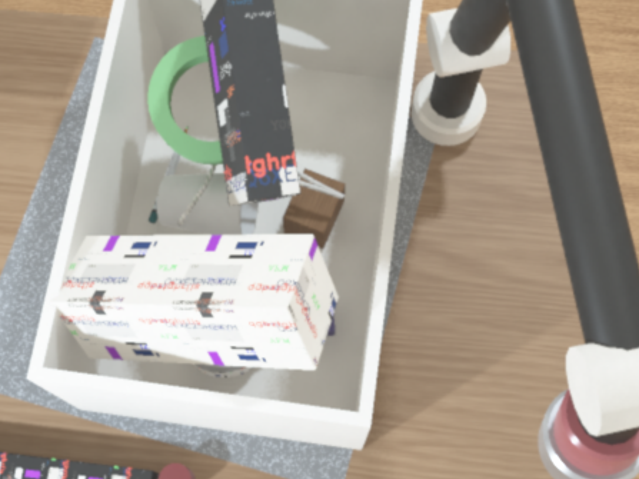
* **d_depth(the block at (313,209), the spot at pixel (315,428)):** 12 cm
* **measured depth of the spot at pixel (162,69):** 84 cm
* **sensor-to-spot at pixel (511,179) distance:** 96 cm
